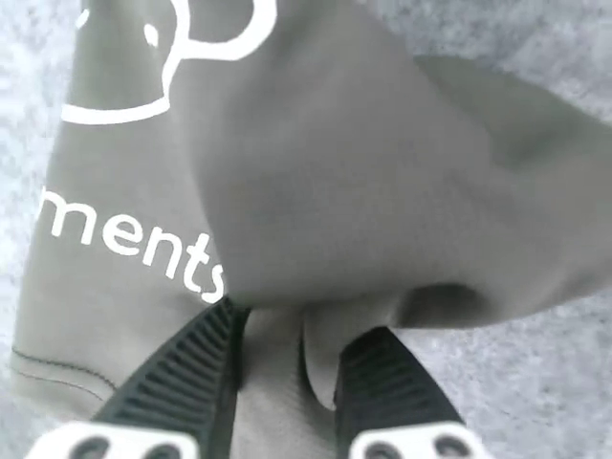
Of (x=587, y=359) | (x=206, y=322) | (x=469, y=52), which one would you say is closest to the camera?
(x=206, y=322)

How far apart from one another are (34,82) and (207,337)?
108mm

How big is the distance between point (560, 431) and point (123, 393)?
191 mm

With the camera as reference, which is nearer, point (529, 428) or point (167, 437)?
point (167, 437)

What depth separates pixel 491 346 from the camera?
177mm

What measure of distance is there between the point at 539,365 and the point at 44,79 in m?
0.21

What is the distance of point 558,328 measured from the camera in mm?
172

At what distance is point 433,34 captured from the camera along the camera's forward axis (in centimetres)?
13.2

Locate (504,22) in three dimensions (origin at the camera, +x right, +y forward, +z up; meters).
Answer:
(0.057, 0.130, 0.062)

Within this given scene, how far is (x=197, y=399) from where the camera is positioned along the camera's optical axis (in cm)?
8.8

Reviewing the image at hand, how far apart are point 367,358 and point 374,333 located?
0.035 feet

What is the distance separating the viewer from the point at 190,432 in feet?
0.26

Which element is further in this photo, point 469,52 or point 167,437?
point 469,52

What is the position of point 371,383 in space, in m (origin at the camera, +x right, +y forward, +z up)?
(0.012, 0.092, -0.033)

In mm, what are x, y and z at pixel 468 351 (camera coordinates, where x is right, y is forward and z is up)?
(63, 178, -50)

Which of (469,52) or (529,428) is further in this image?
(529,428)

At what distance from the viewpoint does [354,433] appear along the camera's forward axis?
0.08m

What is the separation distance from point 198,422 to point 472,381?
0.14 metres

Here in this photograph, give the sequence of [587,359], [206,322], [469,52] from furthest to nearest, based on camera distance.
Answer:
[587,359]
[469,52]
[206,322]

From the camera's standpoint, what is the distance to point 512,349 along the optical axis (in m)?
0.18

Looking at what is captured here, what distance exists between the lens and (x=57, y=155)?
0.460ft

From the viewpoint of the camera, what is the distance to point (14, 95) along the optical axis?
14.6 centimetres
